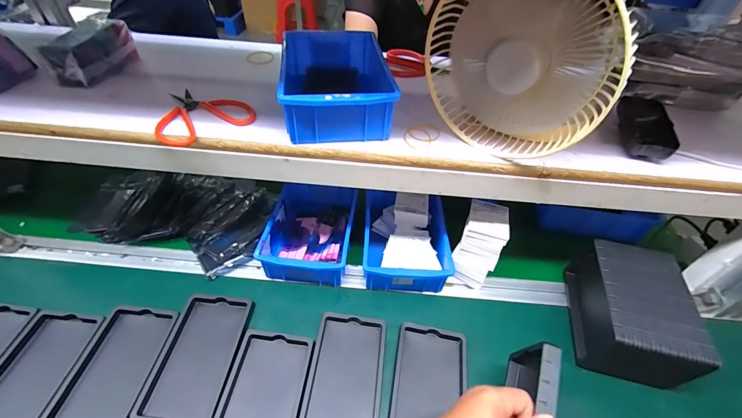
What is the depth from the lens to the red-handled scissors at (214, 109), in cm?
42.3
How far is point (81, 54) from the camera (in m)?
0.447
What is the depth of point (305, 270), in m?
0.530
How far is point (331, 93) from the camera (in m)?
0.405
